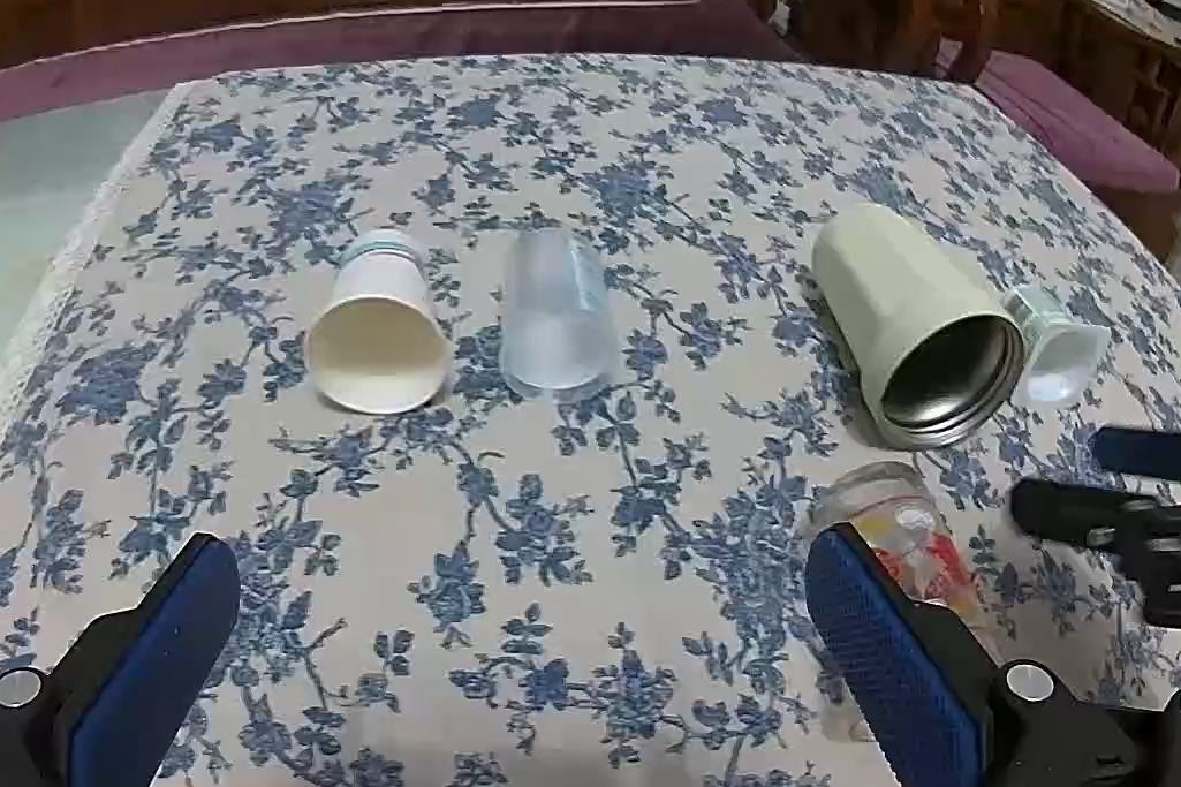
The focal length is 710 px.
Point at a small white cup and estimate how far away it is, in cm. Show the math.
Position in the image: (375, 340)
Edge pixels: (347, 248), (394, 413)
Size in the image = sqrt((394 - 347)**2 + (413 - 248)**2) = 172 px
Real size ~ 8.8 cm
Distance = focal length * real size / size in the image = 710 * 8.8 / 172 = 36.3 cm
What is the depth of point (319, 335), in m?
0.325
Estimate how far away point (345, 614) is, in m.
0.273
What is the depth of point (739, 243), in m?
0.471
